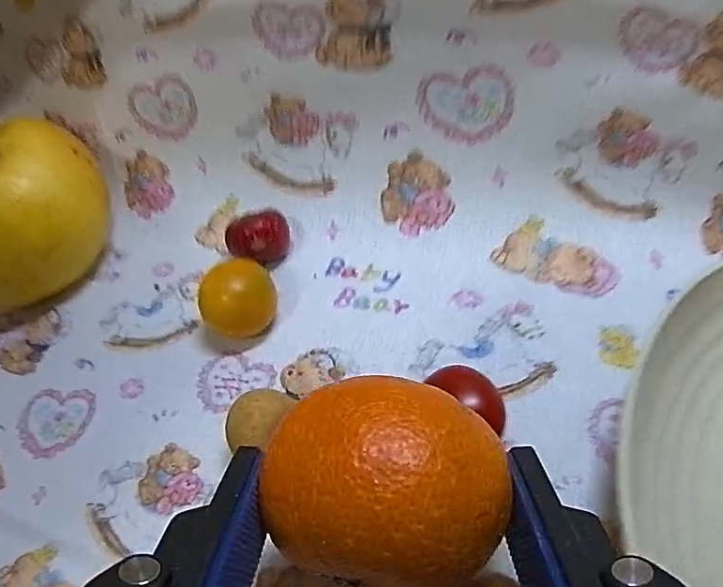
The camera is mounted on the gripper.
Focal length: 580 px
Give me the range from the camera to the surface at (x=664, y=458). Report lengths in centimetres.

13.5 cm

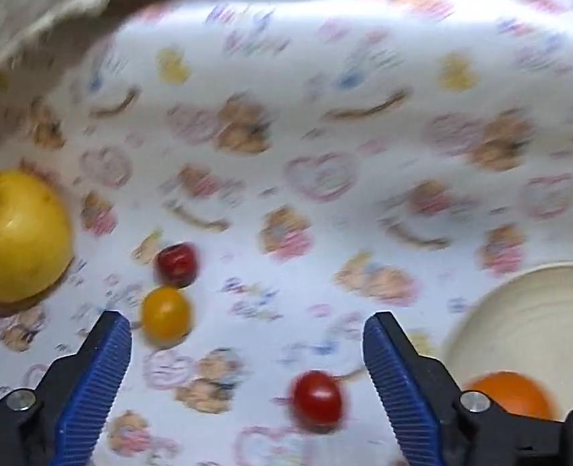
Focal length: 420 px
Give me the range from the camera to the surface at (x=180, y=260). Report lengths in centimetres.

23.2 cm

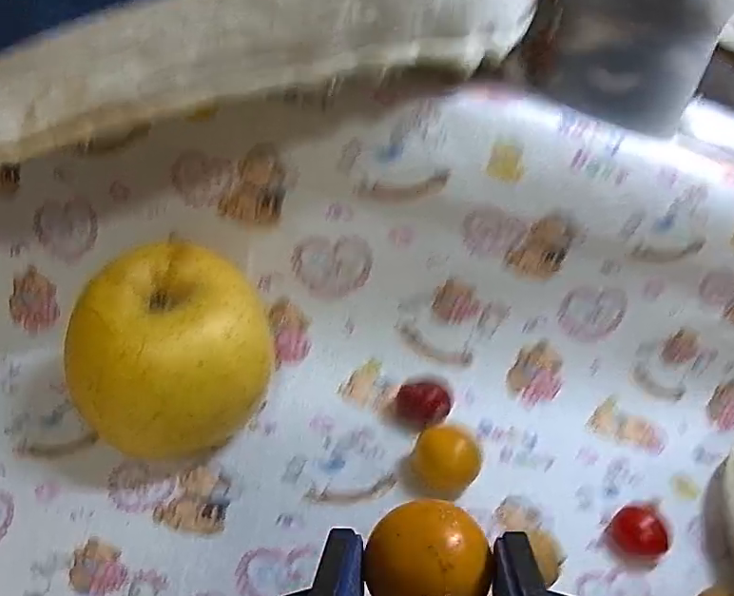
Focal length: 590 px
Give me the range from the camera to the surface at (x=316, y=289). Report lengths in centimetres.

27.7 cm

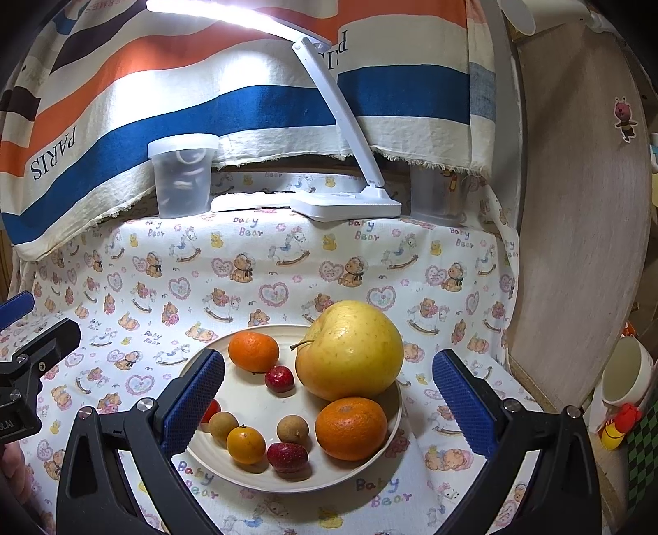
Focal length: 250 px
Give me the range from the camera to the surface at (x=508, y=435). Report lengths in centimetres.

4.7 cm

